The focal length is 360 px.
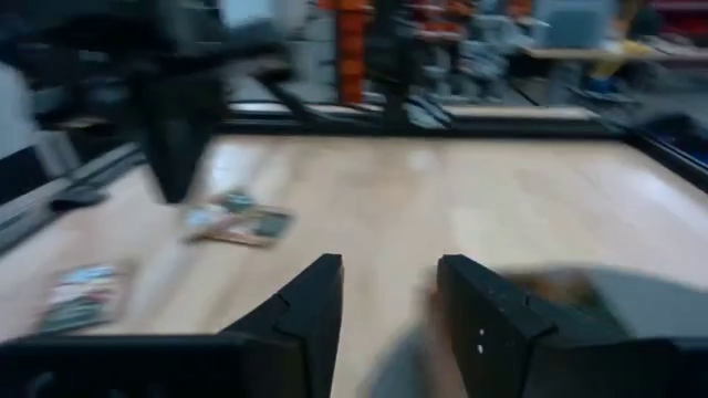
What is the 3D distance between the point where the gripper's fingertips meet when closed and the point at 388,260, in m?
0.214

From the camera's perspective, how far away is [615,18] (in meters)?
1.829

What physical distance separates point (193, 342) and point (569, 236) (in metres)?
0.385

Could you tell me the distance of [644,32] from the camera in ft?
6.689

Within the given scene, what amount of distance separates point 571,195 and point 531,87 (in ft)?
6.895

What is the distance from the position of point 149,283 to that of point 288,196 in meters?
0.171

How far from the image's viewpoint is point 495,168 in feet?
1.576

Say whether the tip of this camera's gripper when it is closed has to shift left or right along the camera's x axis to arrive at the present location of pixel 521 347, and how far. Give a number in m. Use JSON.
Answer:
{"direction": "right", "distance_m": 0.018}

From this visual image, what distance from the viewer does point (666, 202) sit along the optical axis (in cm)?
39.8

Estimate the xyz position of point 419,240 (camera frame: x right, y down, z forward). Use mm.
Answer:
(61, 39, 345)

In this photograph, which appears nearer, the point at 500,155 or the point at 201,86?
the point at 201,86

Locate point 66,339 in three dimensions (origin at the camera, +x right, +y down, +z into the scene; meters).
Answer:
(-0.029, 0.014, 0.035)

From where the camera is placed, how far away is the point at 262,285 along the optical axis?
0.293m

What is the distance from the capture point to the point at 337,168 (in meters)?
0.485

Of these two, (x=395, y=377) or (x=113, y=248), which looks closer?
(x=395, y=377)

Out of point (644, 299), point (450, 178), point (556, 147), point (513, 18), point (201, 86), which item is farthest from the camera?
point (513, 18)

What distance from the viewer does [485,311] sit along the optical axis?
75 millimetres

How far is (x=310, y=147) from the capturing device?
1.813 feet

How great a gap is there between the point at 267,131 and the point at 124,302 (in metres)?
0.375

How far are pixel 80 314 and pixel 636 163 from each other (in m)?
0.651

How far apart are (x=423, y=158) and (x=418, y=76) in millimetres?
131

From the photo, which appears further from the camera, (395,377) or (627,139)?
(627,139)

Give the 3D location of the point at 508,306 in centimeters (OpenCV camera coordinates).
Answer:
(3.0, 2.1, 7.0)

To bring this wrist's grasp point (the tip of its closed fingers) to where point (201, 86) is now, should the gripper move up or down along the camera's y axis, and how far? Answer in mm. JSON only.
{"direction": "up", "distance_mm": 88}

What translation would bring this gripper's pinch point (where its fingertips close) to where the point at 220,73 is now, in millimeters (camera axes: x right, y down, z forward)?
(-93, -96, 109)

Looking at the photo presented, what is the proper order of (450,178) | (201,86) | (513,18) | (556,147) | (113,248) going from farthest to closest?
1. (513,18)
2. (556,147)
3. (450,178)
4. (113,248)
5. (201,86)

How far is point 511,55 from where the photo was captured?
6.771 ft
